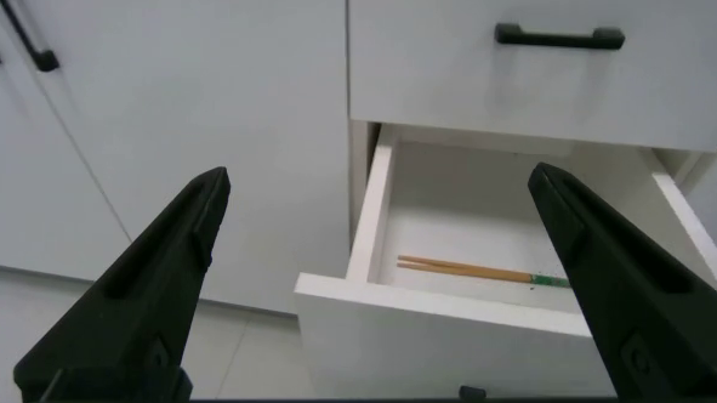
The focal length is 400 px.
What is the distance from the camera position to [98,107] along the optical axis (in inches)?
18.58

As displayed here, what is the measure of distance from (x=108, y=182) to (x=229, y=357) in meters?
0.37

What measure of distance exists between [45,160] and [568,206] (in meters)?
0.66

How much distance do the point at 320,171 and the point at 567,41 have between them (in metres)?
0.28

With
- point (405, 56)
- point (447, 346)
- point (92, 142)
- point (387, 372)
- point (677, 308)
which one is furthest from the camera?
point (92, 142)

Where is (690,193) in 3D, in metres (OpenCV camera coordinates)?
(0.354, -0.009, 0.426)

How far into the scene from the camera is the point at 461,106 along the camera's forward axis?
15.81 inches

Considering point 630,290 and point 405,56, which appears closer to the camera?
point 630,290

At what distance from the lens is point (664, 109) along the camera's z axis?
374 mm

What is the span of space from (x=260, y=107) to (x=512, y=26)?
26.2 centimetres

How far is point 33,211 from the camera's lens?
2.063ft

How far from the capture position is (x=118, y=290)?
0.264ft

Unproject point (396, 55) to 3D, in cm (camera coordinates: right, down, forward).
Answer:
(3.5, -13.8, 37.8)

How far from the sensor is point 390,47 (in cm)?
37.5

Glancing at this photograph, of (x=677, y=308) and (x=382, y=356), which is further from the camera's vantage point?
(x=382, y=356)

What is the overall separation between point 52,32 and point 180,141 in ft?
0.54

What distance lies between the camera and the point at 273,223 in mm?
552

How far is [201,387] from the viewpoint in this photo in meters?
0.68

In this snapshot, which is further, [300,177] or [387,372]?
[300,177]

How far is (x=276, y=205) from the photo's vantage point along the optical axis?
0.53 m

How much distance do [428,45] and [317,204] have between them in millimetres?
241

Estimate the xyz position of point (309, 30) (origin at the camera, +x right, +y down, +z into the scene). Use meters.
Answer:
(-0.046, -0.160, 0.375)

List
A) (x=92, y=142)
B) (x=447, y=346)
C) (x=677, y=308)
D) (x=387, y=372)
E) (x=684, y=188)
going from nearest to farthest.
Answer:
(x=677, y=308) → (x=447, y=346) → (x=387, y=372) → (x=684, y=188) → (x=92, y=142)
